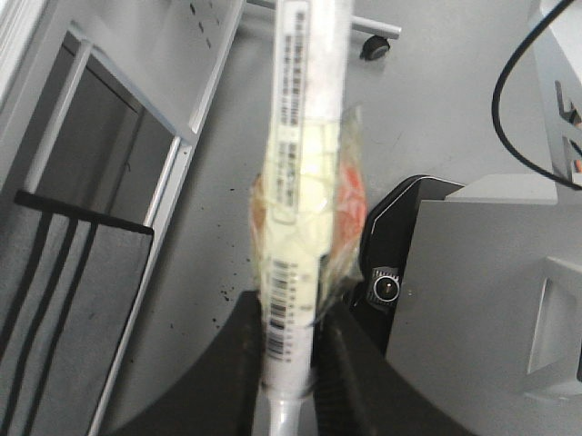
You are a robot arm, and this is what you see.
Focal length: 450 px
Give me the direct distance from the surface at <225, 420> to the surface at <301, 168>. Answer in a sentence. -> A straight line from the surface at <225, 420> to the surface at <301, 168> would be 4.8 cm long.
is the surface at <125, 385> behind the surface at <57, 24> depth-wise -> yes
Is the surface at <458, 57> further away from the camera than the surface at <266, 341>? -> yes
